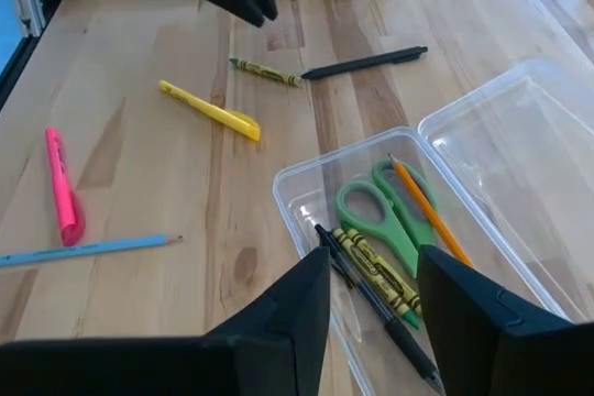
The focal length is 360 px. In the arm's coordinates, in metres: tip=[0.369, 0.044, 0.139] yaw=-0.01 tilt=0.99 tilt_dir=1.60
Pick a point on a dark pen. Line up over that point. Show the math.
Dark pen: pixel (394, 328)
Going straight down, the gripper lands at: (367, 366)
Offset right in the image ≈ 0.018 m
Offset up in the image ≈ 0.021 m
Image right, in the arm's axes = (cos(yaw), sin(yaw)) = (cos(-0.01), sin(-0.01)) = (1.000, -0.010)
Image up, in the arm's axes = (-sin(yaw), cos(yaw)) = (0.010, 1.000)
Move = offset right × image right + offset up × image up = 0.018 × (1.000, -0.010) + 0.021 × (0.010, 1.000) = (0.018, 0.021) m
New position = tip + move = (0.369, 0.044) + (0.018, 0.021) = (0.387, 0.065) m
Length of the move = √(0.018² + 0.021²) = 0.028 m
Lined up before moving (within 0.02 m)? 0.028 ≥ 0.02, so no
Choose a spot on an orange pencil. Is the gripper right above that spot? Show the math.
Orange pencil: pixel (448, 238)
Going straight down, the gripper lands at: (367, 366)
Offset right in the image ≈ 0.064 m
Offset up in the image ≈ 0.089 m
Image right, in the arm's axes = (cos(yaw), sin(yaw)) = (cos(-0.01), sin(-0.01)) = (1.000, -0.010)
Image up, in the arm's axes = (-sin(yaw), cos(yaw)) = (0.010, 1.000)
Move = offset right × image right + offset up × image up = 0.064 × (1.000, -0.010) + 0.089 × (0.010, 1.000) = (0.065, 0.088) m
New position = tip + move = (0.369, 0.044) + (0.065, 0.088) = (0.434, 0.132) m
Length of the move = √(0.065² + 0.088²) = 0.109 m
Lined up (within 0.02 m)? 0.109 ≥ 0.02, so no
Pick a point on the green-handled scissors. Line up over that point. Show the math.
Green-handled scissors: pixel (404, 227)
Going straight down, the gripper lands at: (367, 366)
Offset right in the image ≈ 0.032 m
Offset up in the image ≈ 0.098 m
Image right, in the arm's axes = (cos(yaw), sin(yaw)) = (cos(-0.01), sin(-0.01)) = (1.000, -0.010)
Image up, in the arm's axes = (-sin(yaw), cos(yaw)) = (0.010, 1.000)
Move = offset right × image right + offset up × image up = 0.032 × (1.000, -0.010) + 0.098 × (0.010, 1.000) = (0.033, 0.098) m
New position = tip + move = (0.369, 0.044) + (0.033, 0.098) = (0.402, 0.142) m
Length of the move = √(0.033² + 0.098²) = 0.103 m
Lined up before moving (within 0.02 m)? 0.103 ≥ 0.02, so no
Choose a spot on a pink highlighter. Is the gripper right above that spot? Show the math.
Pink highlighter: pixel (69, 209)
Going straight down, the gripper lands at: (367, 366)
Offset right in the image ≈ -0.235 m
Offset up in the image ≈ 0.113 m
Image right, in the arm's axes = (cos(yaw), sin(yaw)) = (cos(-0.01), sin(-0.01)) = (1.000, -0.010)
Image up, in the arm's axes = (-sin(yaw), cos(yaw)) = (0.010, 1.000)
Move = offset right × image right + offset up × image up = -0.235 × (1.000, -0.010) + 0.113 × (0.010, 1.000) = (-0.234, 0.115) m
New position = tip + move = (0.369, 0.044) + (-0.234, 0.115) = (0.135, 0.159) m
Length of the move = √((-0.234)² + 0.115²) = 0.261 m
Lined up (within 0.02 m)? 0.261 ≥ 0.02, so no
